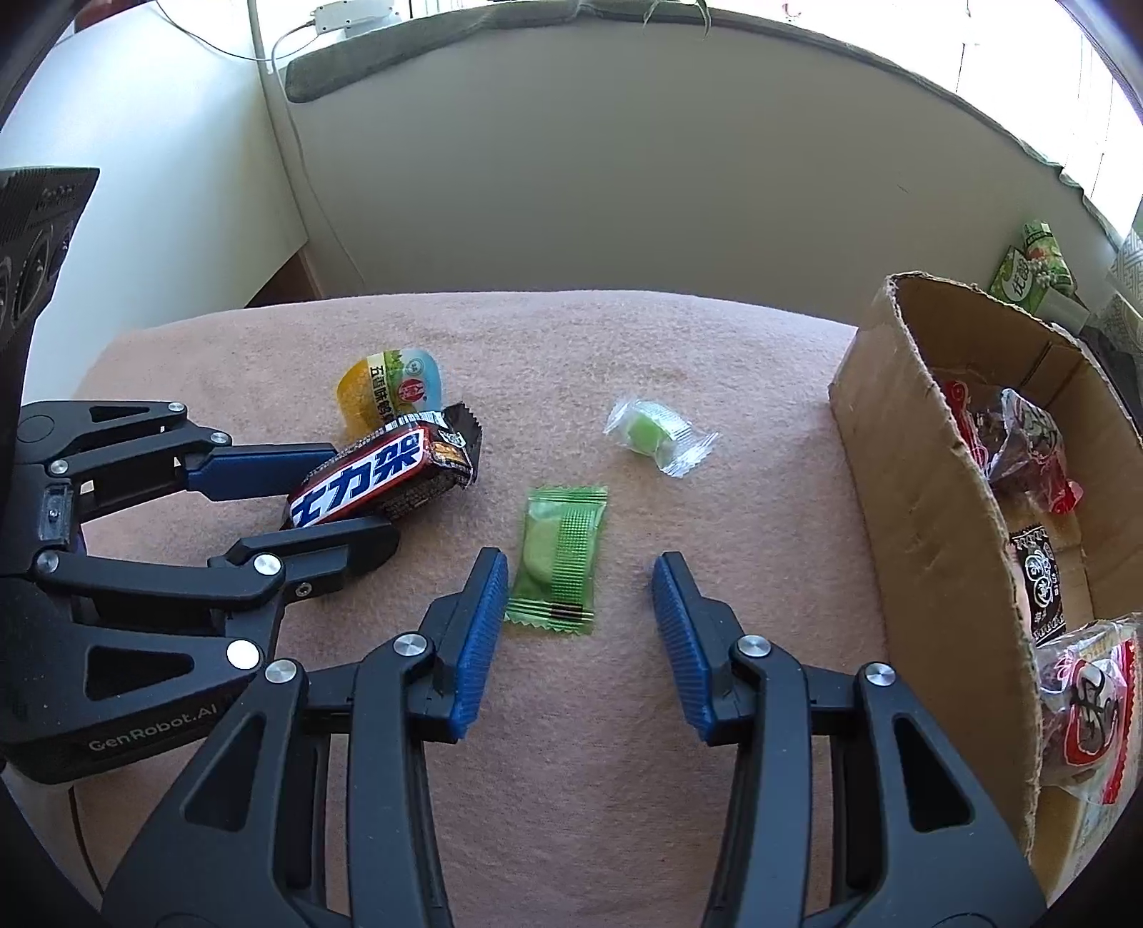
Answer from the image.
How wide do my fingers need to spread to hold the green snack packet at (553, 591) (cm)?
approximately 2.1 cm
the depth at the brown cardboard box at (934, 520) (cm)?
approximately 8.0 cm
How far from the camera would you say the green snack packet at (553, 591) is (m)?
approximately 0.120 m
